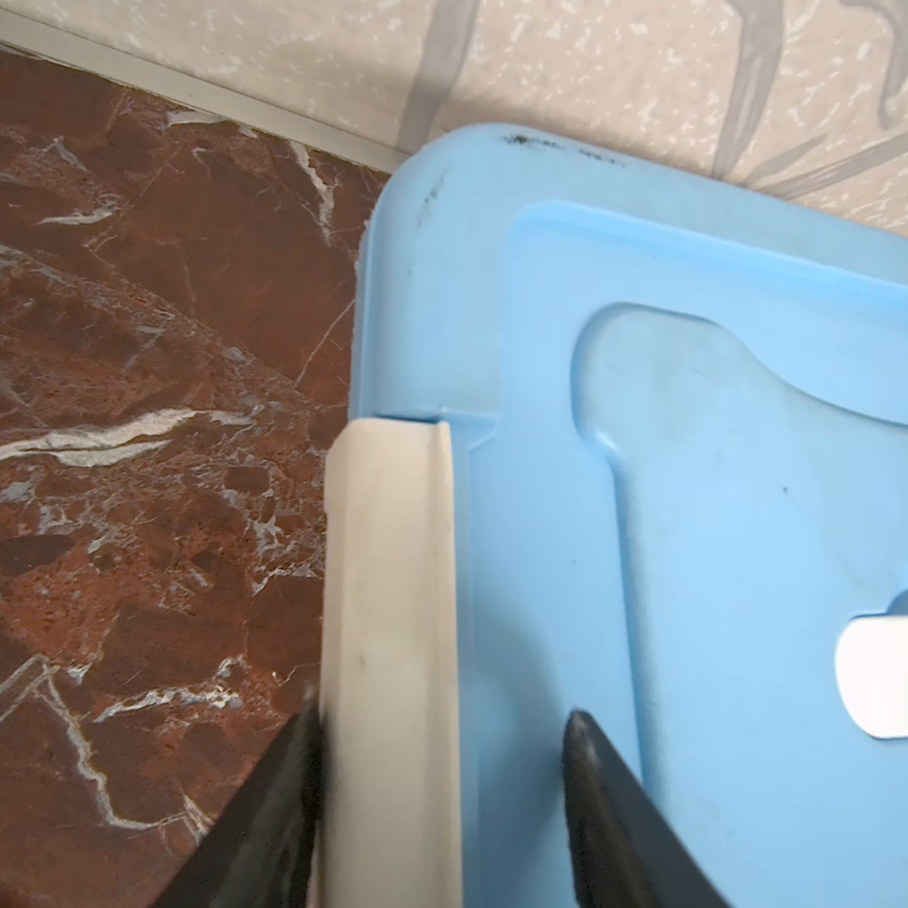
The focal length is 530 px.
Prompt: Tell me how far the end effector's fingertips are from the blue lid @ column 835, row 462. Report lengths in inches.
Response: 4.8

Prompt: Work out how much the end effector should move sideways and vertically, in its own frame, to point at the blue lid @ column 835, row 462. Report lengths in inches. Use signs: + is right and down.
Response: [4.1, -0.8]

